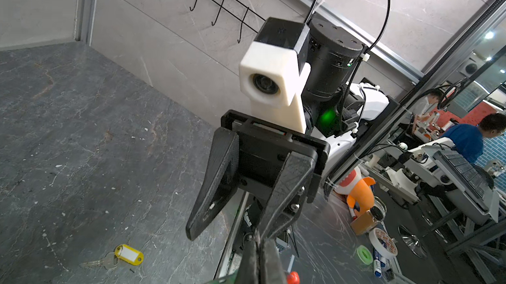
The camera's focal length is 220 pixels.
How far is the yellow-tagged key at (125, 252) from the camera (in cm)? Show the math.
Physical span ~ 4.9 cm
Edges: (116, 248), (142, 260)
Span in the image = sqrt((142 - 116)**2 + (260 - 248)**2) = 29 px
Distance from the camera = focal length * physical span / span in the image = 220 * 4.9 / 29 = 37.2 cm
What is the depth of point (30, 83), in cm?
52.3
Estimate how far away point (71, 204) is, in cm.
39.2
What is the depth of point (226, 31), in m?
0.697
